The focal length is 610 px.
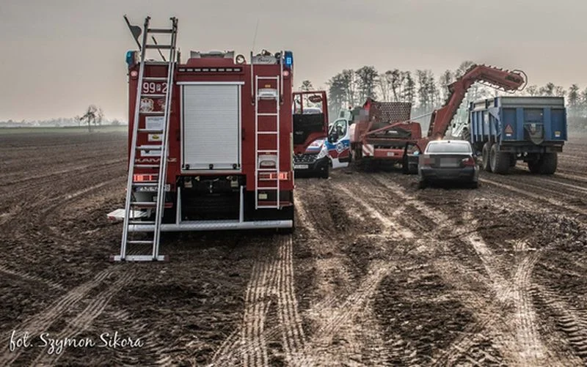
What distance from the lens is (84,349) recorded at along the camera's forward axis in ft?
15.8

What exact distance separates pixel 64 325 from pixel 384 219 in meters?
7.52

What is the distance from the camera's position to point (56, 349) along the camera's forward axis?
4.81 m

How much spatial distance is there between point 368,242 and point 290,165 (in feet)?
5.76

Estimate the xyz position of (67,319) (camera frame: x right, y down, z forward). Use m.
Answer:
(-2.08, 1.26, 5.57)

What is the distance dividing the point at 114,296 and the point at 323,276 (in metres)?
2.45

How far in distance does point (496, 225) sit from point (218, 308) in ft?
21.8

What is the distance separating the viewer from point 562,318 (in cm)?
550

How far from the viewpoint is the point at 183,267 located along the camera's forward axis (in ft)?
25.7

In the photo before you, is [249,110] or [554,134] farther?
[554,134]

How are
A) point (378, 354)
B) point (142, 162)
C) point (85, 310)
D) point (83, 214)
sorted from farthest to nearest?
point (83, 214)
point (142, 162)
point (85, 310)
point (378, 354)

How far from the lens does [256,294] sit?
6496mm

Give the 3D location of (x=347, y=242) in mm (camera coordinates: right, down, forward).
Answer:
(850, 937, 9539)

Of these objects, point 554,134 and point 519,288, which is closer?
point 519,288

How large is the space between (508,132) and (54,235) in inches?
612

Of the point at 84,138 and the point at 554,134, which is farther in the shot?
the point at 84,138

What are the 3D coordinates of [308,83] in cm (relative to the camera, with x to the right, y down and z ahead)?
(172, -1147, 6906)

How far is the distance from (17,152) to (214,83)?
34464mm

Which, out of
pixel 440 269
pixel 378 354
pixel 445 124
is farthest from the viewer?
pixel 445 124

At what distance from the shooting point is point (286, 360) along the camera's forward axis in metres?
4.59

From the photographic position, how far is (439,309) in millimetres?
5809

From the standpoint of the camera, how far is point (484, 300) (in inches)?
242

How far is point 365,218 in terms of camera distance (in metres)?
12.0
